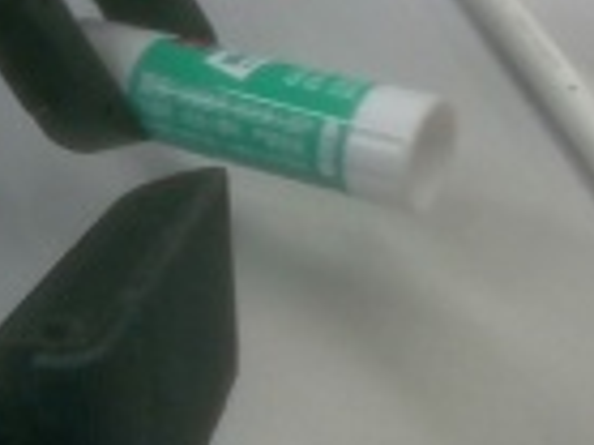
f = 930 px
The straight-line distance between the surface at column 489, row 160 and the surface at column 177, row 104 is 3.4 inches.
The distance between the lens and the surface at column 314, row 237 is 9.4 inches.
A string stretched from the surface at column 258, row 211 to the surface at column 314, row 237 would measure 0.7 inches.
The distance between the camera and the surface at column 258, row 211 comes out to 9.8 inches.
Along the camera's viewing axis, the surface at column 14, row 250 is 10.0 inches out.
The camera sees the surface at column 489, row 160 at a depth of 9.6 inches.
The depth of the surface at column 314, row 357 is 8.4 inches.
